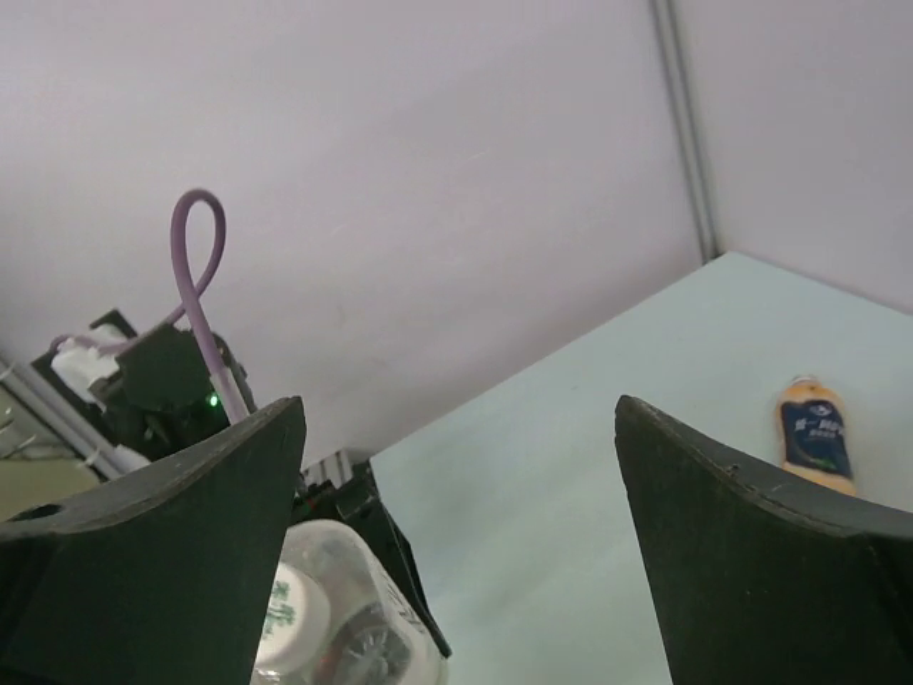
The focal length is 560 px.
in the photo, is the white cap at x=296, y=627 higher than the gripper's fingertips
No.
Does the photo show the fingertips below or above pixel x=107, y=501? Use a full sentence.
The fingertips appear above pixel x=107, y=501 in the photo.
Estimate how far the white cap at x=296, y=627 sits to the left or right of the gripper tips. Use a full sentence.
Taken left-right from the claw, the white cap at x=296, y=627 is located 49 mm to the left.
